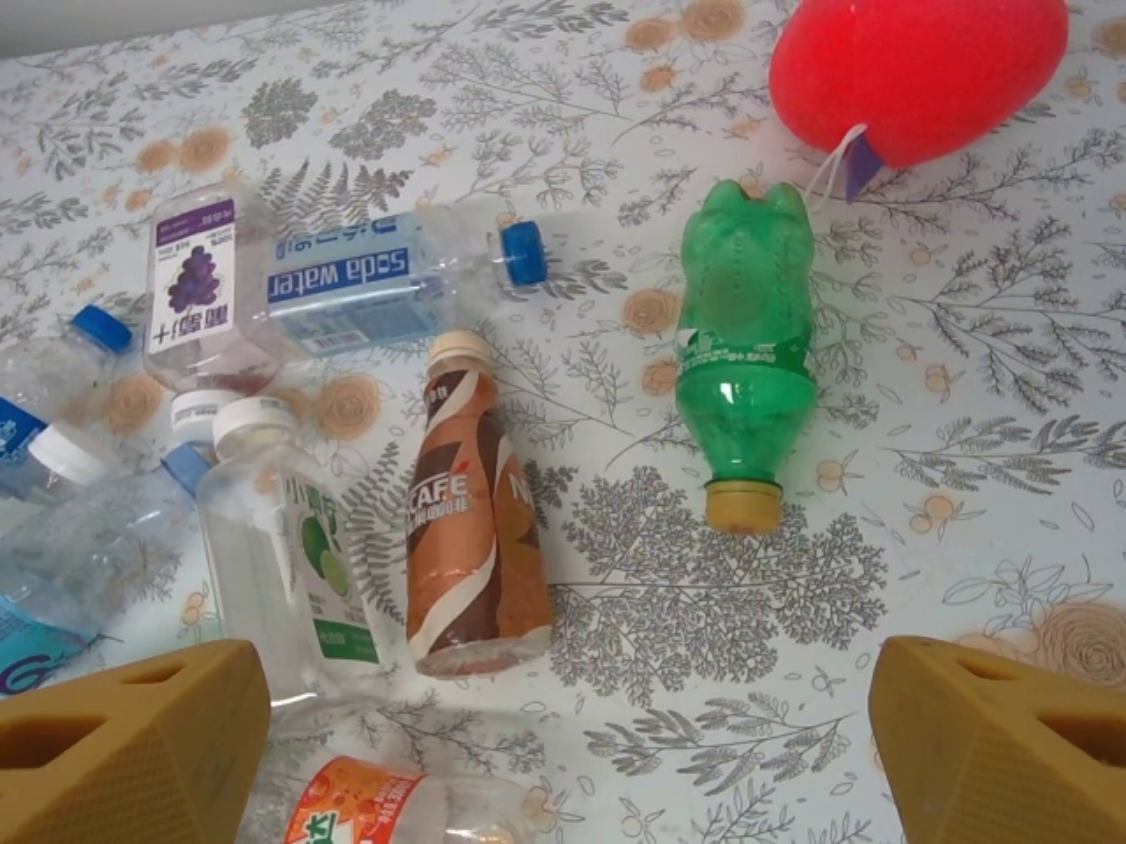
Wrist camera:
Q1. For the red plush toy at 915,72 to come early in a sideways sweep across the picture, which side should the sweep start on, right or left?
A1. right

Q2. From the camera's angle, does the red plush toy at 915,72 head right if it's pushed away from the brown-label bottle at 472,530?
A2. yes

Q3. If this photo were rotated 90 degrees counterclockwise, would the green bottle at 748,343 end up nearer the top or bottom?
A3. top

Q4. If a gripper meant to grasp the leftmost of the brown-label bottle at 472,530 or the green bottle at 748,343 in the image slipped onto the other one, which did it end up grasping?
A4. the green bottle

